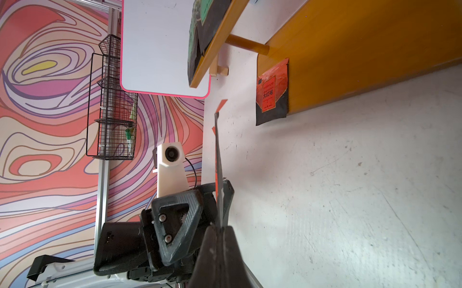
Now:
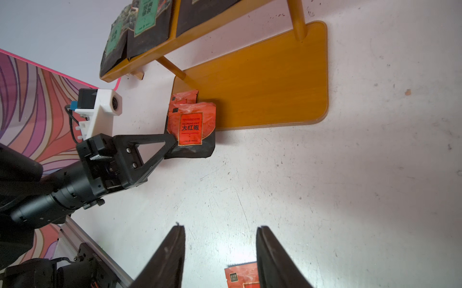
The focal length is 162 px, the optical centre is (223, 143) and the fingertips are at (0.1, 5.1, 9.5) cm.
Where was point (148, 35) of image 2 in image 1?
[213, 11]
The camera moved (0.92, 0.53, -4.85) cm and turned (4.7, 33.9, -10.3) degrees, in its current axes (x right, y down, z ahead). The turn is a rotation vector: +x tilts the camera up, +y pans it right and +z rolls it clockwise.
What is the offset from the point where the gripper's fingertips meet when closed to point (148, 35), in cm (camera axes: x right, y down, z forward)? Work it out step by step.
Match in image 1: (213, 11)
Lens distortion: small
Without the rotation = (213, 11) rotated by (-4.7, -33.9, 10.3) degrees = (134, 1)
Parallax in y = 1 - 35 = -34 px
Pixels from centre = 1 - 143 = -142 px
Depth = (focal length * move down - pixels from centre * move ahead) / parallax = (162 * 0.53 - (-142) * (-4.85)) / (-34) = (85.86 - 688.7) / (-34) = -602.84 / (-34) = 17.7 cm
Right of the camera ≈ -8.1 cm
Down from the camera ≈ -11.1 cm
From the fingertips = (right, down, depth) - fingertips = (-8.1, -11.1, 17.7) - (0.1, 5.1, 9.5) = (-8.2, -16.2, 8.2) cm
Between the fingers? no
